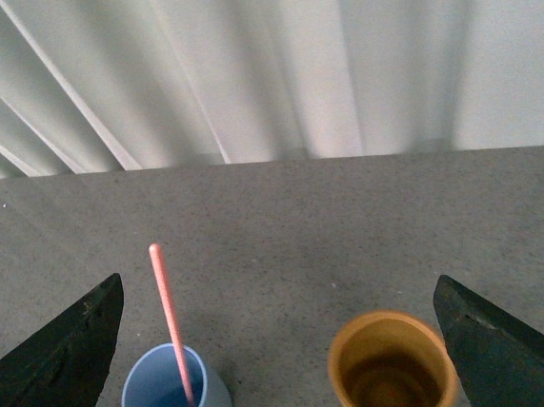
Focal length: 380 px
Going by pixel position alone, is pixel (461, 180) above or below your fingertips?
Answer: above
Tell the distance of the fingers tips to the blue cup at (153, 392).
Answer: 31.6 cm
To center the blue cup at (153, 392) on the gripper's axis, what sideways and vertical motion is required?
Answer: 9.0 cm to the left, 26.8 cm down
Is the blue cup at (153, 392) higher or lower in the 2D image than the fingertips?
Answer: lower
